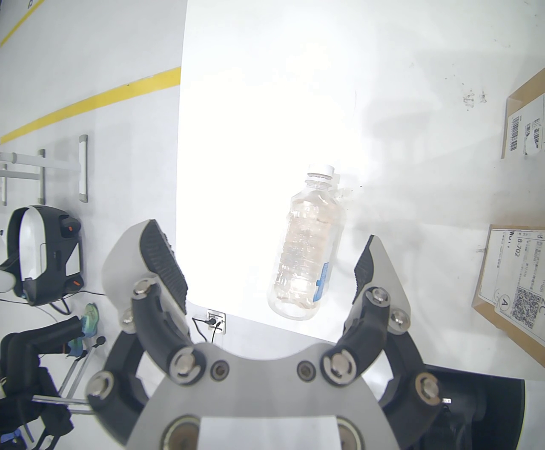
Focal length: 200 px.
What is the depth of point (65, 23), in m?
1.470
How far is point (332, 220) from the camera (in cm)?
26.6
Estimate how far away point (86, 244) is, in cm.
144.5
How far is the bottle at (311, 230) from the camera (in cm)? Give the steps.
True size ≈ 21.5 cm
Opposite edges: (290, 318), (327, 165)
Size in pixels = √((327 - 290)² + (318 - 165)²) = 157 px
Depth = focal length × true size / size in pixels = 200 × 21.5 / 157 = 27.4 cm
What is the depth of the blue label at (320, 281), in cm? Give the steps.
True size ≈ 4.7 cm
Opposite edges: (316, 300), (325, 263)
Size in pixels = √((325 - 316)² + (300 - 263)²) = 38 px
Depth = focal length × true size / size in pixels = 200 × 4.7 / 38 = 24.7 cm
